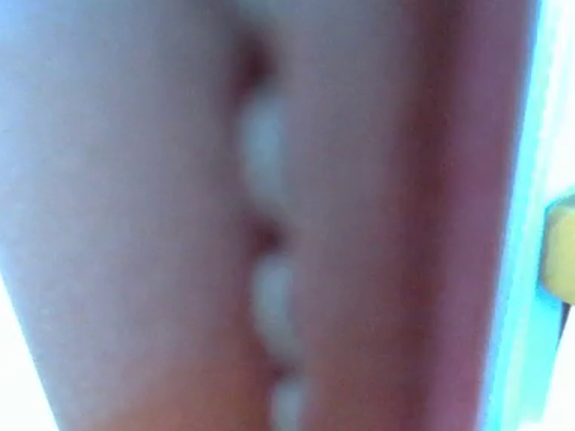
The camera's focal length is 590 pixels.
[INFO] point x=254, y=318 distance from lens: 2.4 in
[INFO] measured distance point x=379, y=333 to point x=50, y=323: 1.4 in
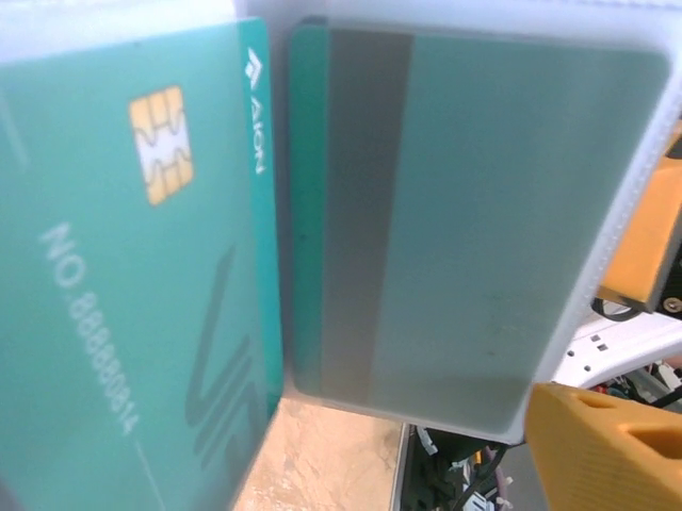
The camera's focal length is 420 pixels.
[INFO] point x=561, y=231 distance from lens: 2.8 in
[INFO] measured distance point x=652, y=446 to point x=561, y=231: 1.6 in
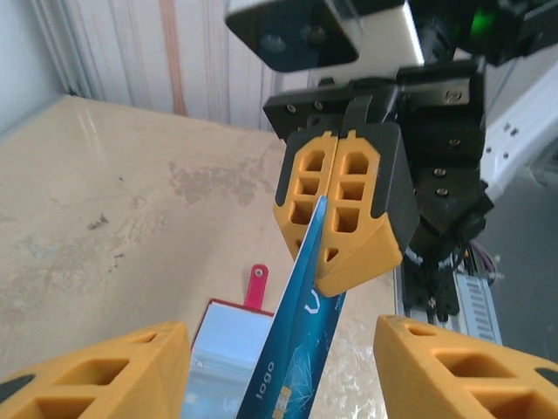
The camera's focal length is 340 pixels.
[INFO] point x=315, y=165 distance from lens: 6.1 in
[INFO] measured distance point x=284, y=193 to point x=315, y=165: 0.7 in
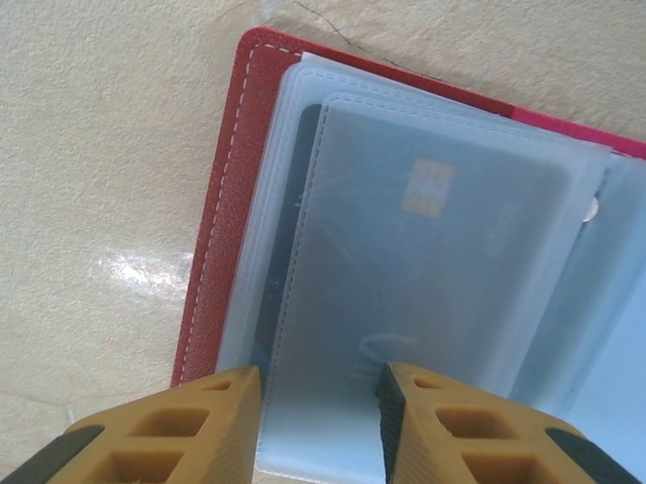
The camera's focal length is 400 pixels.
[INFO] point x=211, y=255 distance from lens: 3.7 in
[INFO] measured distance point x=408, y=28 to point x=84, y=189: 3.3 in
